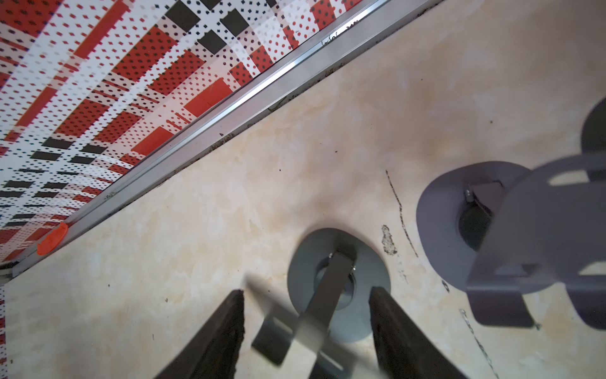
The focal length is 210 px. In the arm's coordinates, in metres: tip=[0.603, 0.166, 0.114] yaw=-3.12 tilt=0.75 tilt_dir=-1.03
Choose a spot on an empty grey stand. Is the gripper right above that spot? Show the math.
Empty grey stand: pixel (302, 272)
Where the gripper would land: (349, 267)
Gap right in the picture ≈ -0.043 m
Gap up in the picture ≈ -0.006 m
Picture right, in the arm's axes = (cos(yaw), sin(yaw)) = (cos(-3.12), sin(-3.12)) = (-1.000, -0.022)
Picture up, in the arm's axes = (-sin(yaw), cos(yaw)) = (0.022, -1.000)
Move = gap right * picture right + gap up * picture up = -0.043 * (-1.000, -0.022) + (-0.006) * (0.022, -1.000) = (0.043, 0.007) m
Goal = tip + move = (0.603, 0.166) + (0.043, 0.007) = (0.646, 0.173) m
Length of the move = sqrt(0.043^2 + 0.007^2) = 0.044 m
Lined up (within 0.02 m)? 0.044 >= 0.02, so no
